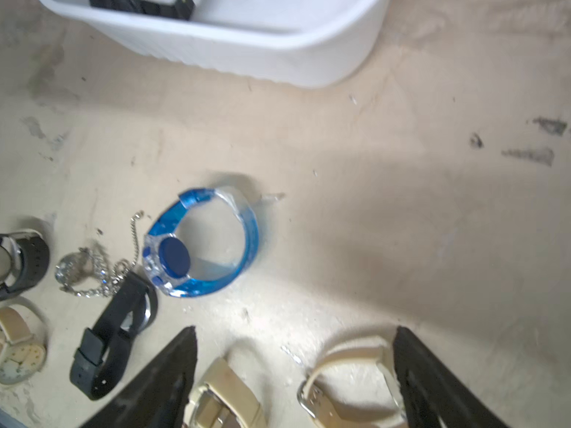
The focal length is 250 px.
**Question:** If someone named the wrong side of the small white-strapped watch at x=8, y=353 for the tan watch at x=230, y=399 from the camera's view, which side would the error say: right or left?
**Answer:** left

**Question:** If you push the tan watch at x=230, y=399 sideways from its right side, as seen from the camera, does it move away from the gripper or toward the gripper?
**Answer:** away from the gripper

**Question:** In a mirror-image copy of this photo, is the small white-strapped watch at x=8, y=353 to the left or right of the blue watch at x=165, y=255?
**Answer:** right

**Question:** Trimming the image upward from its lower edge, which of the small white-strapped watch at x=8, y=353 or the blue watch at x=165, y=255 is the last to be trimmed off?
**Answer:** the blue watch

